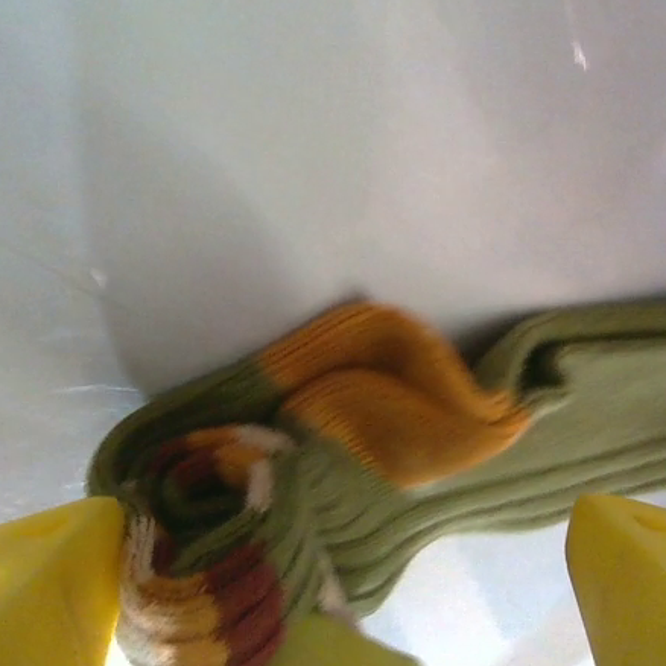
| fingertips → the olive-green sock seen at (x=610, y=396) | 0.087 meters |
